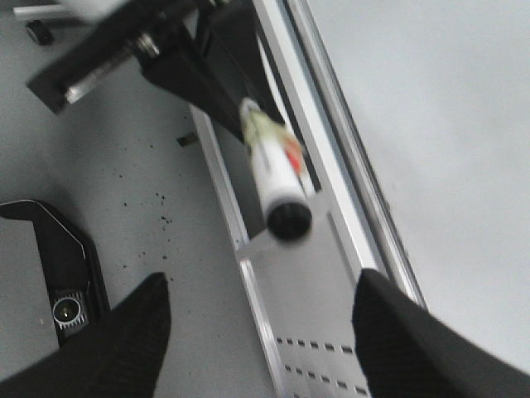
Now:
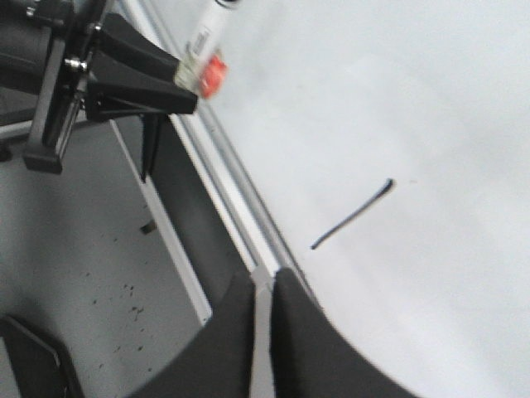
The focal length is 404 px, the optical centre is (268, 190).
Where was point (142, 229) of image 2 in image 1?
[180, 140]
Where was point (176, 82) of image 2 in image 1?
out of view
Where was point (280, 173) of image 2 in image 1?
[385, 68]
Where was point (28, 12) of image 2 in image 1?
out of view
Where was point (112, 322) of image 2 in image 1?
[140, 227]
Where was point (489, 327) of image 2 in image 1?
out of view
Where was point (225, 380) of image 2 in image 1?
on the gripper
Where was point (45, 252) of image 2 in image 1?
[81, 146]
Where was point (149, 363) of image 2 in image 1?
[171, 273]
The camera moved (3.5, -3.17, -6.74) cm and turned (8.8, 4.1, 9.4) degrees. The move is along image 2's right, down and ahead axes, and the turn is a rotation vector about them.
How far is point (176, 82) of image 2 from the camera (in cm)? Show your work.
In image 1: out of view, so can't triangulate
Depth ≈ 27.2 cm
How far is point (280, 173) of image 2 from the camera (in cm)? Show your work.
In image 1: (385, 68)
Lens distortion: small
With the camera's turn undone = (385, 68) rotated by (-8.8, -4.1, -9.4) degrees = (335, 120)
Parallax in x = 335 − 280 = 55 px
Pixels from centre = 335 − 268 = 67 px
Depth = (focal length × move right − pixels from centre × move ahead) / parallax = (404 × 3.5 − 67 × (-6.74)) / 55 = (1414 − (-451.58)) / 55 = 1865.58 / 55 = 33.9 cm
